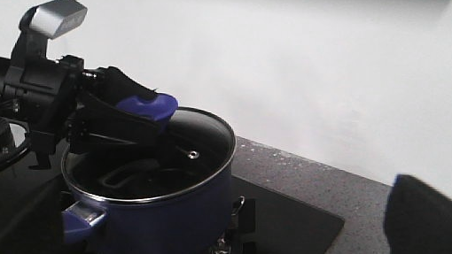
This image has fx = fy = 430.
Q: Along the gripper's pointing direction, how far is the fingertip plane from the pot near (158,212)? [cm] No need to be exact. Tell me briefly.
A: Still 21 cm.
Q: In order to align with the pot near (158,212), should the arm translate left or right? Answer in a sentence.
A: I'm going with left.
Q: Check the wrist cam and decide if the hand goes up or down to aim at the pot near (158,212). Answer in a sentence.
A: Nudge it down.
